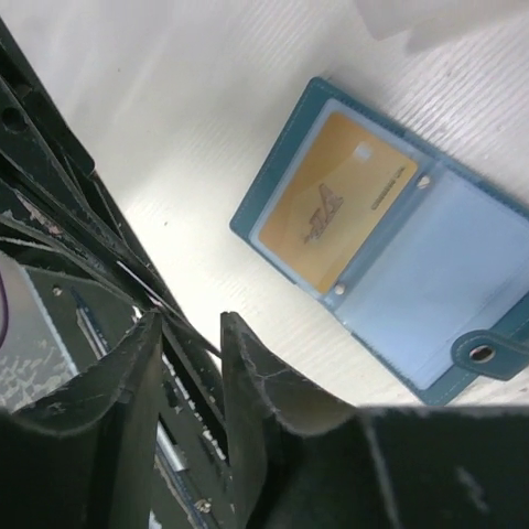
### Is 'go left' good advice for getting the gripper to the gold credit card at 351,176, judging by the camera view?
no

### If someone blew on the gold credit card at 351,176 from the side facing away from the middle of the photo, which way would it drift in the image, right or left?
left

